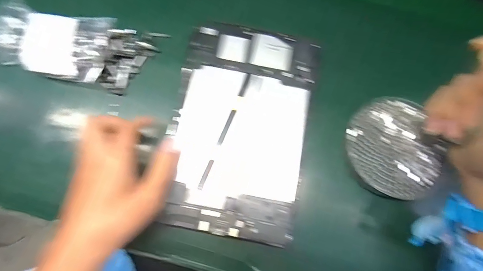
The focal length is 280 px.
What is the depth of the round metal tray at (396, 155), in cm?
32.1
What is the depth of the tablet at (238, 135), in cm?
31.6
